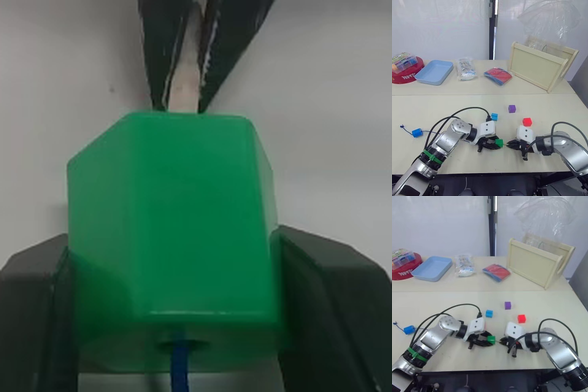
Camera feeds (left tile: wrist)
Check whether the width of the green block at <170, 230> is under 40mm. True or false? true
How far back from the lens is the green block at <170, 230>? approximately 79mm
